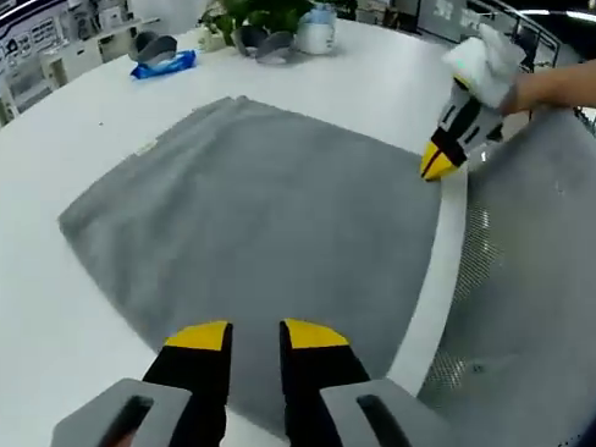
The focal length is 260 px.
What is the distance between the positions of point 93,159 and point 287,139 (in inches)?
11.60

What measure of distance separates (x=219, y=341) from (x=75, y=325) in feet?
0.60

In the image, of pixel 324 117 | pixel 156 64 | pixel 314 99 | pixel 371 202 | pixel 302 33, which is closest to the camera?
pixel 371 202

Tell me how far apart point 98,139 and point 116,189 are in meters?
0.17

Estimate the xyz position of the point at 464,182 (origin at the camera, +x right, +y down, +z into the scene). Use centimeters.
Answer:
(24.2, -5.3, 31.2)

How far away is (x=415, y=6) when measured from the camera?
4457 millimetres

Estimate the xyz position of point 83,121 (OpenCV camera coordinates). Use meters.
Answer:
(-0.436, -0.205, 0.364)

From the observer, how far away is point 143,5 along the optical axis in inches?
76.46

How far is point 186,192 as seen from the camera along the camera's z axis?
257 millimetres

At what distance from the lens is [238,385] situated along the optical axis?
15.3 cm

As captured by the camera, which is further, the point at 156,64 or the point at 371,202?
the point at 156,64

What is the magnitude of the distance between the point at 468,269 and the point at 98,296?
14.02 inches

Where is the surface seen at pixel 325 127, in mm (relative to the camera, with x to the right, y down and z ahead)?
(42, -137, 356)

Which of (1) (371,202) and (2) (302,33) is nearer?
(1) (371,202)

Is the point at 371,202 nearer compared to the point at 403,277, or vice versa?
the point at 403,277

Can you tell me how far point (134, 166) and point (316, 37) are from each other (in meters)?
0.57

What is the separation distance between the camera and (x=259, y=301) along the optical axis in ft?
0.64

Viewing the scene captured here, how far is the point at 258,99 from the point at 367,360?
1.364 ft

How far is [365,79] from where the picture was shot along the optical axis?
1.672 feet

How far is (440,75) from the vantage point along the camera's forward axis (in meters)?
0.65

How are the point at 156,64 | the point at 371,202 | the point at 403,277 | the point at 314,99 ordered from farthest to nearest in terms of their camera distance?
the point at 156,64 → the point at 314,99 → the point at 371,202 → the point at 403,277

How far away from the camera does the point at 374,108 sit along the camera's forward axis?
1.370 feet

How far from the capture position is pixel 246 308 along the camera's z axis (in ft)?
0.62
